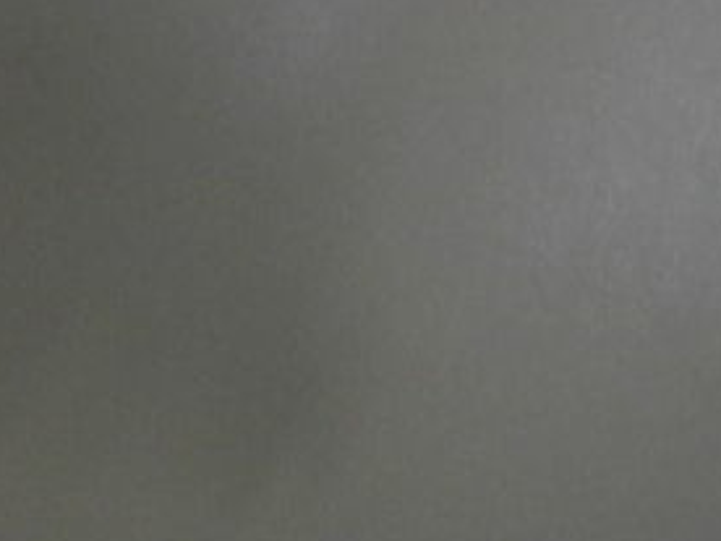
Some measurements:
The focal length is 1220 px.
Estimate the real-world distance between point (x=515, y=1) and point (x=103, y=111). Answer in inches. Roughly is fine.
4
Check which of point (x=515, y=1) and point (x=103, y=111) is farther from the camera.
point (x=515, y=1)
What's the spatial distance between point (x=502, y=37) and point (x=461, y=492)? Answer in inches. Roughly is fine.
4
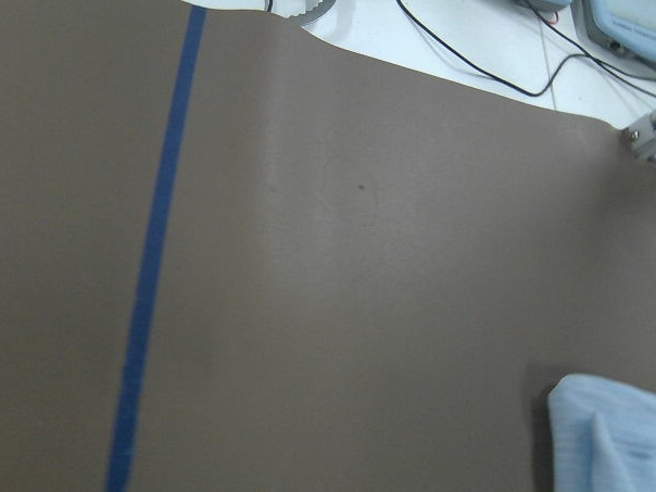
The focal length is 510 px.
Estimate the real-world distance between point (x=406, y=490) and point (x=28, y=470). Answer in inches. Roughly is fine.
7
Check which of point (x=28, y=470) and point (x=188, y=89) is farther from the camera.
point (x=188, y=89)
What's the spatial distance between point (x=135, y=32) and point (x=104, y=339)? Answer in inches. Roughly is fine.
8
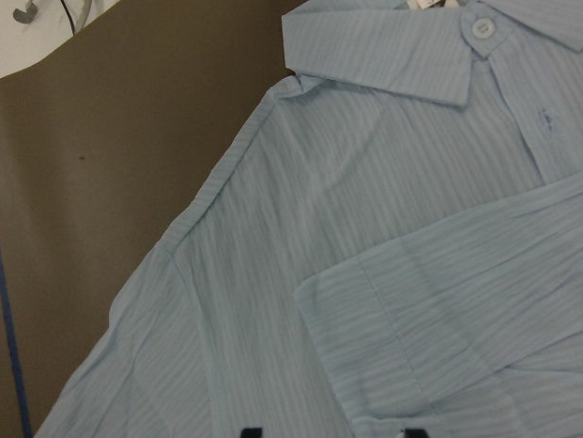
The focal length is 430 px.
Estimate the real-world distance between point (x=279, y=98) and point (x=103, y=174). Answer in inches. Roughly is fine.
6
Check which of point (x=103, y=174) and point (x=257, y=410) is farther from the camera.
point (x=103, y=174)
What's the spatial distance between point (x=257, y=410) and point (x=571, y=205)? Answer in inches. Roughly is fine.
9
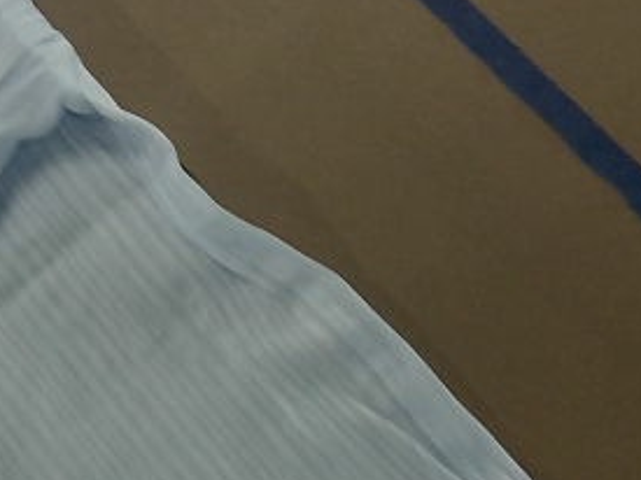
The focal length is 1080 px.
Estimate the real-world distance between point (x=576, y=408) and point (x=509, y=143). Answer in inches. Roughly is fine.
3
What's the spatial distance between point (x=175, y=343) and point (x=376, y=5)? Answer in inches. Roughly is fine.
5
